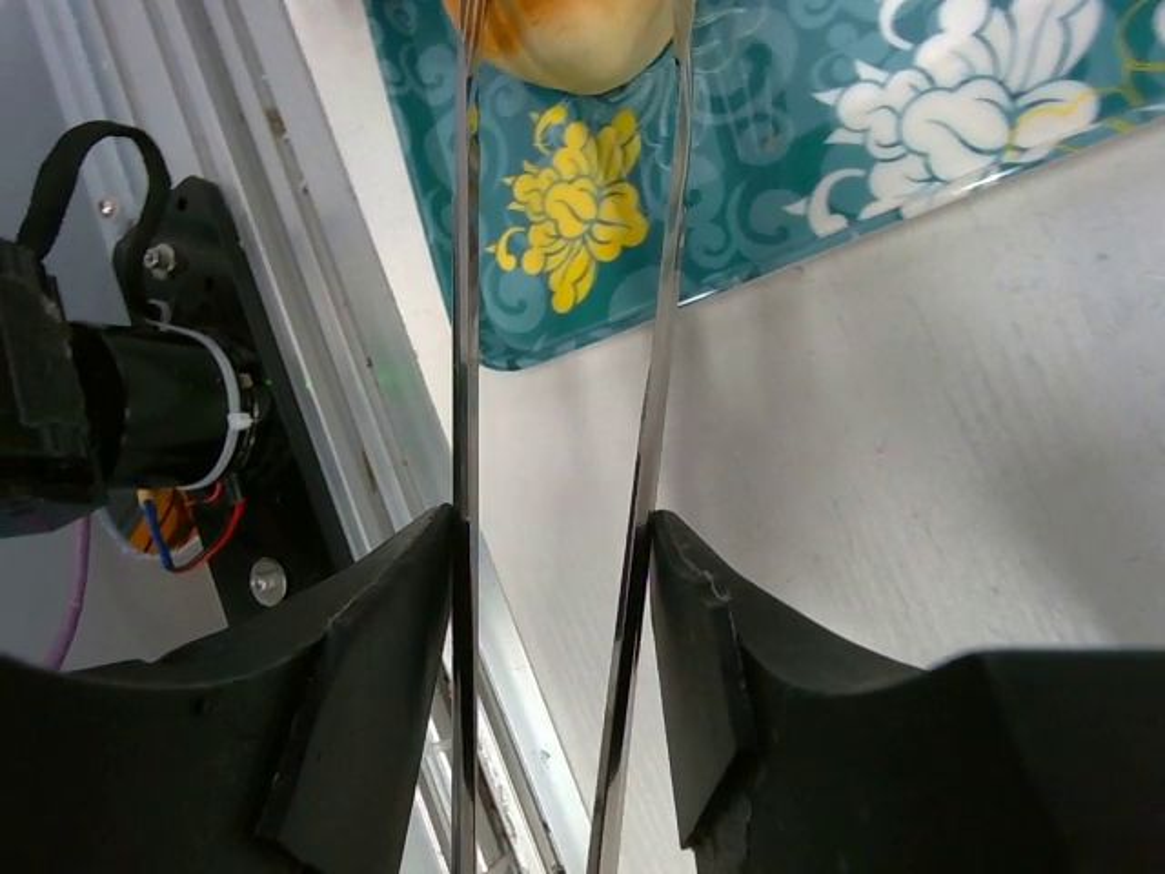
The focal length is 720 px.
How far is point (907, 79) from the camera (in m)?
0.188
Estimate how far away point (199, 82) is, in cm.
31.9
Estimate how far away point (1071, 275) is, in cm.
17.8
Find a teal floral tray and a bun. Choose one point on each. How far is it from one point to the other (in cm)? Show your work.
Teal floral tray: pixel (850, 113), depth ~ 19.5 cm
Bun: pixel (576, 46), depth ~ 20.5 cm
Difference in the image plane ~ 8.0 cm
Depth difference = 20.5 - 19.5 = 1.0 cm
Total distance = sqrt(difference in the image plane**2 + depth difference**2) = sqrt(8.0**2 + 1.0**2) = 8.1 cm
